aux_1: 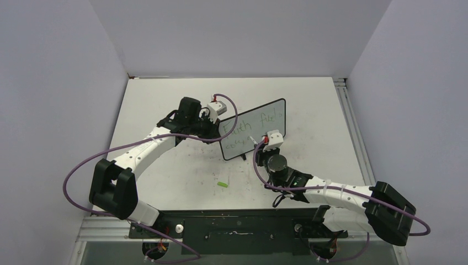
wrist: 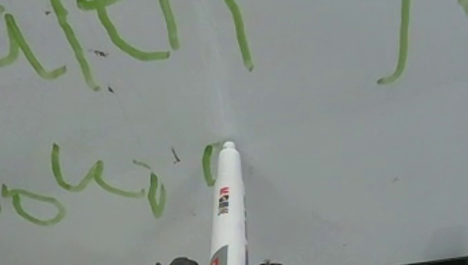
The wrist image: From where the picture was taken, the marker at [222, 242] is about 15.1 centimeters away.
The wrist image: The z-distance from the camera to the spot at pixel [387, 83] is 20.9 centimeters.
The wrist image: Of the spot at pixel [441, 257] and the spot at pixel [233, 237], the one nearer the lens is the spot at pixel [233, 237].
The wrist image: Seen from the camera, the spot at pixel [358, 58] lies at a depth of 20.3 centimeters.
